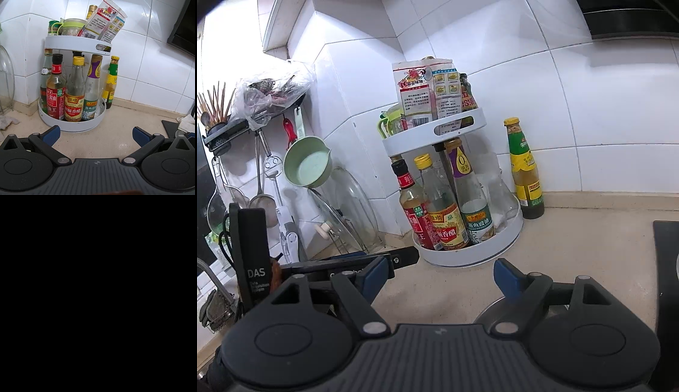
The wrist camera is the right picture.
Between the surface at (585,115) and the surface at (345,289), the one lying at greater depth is the surface at (585,115).
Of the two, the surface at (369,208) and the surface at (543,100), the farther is the surface at (369,208).
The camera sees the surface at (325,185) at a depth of 668 mm.
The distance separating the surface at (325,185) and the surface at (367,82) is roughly 355 mm.
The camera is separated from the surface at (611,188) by 452 mm.
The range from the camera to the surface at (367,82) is 543 mm.
